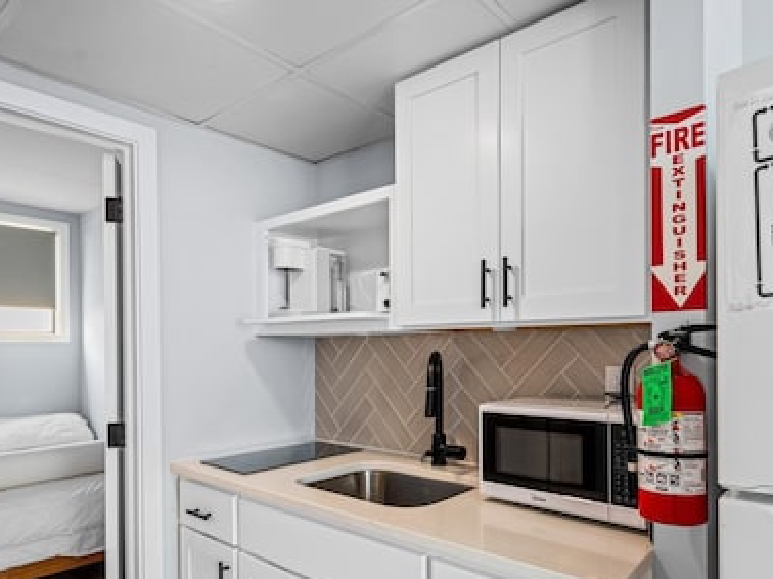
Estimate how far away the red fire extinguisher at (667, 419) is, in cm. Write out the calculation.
Endpoints: (671, 336), (671, 526)
True size ≈ 34.0 cm
Size in pixels = 526 − 336 = 190 px
Focal length ≈ 540 px
Depth = focal length × true size ÷ size in pixels = 540 × 34.0 ÷ 190 = 96.6 cm
